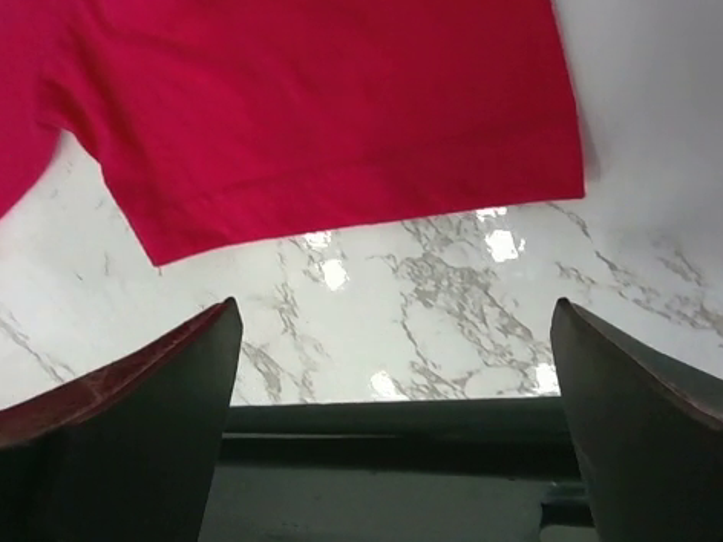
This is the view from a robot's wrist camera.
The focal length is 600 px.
1. Gripper aimed at the cloth near (293, 48), within 0.7 inches?
nope
2. 5.3 inches forward along the gripper axis — would that still leave it short of the cloth near (293, 48)?
nope
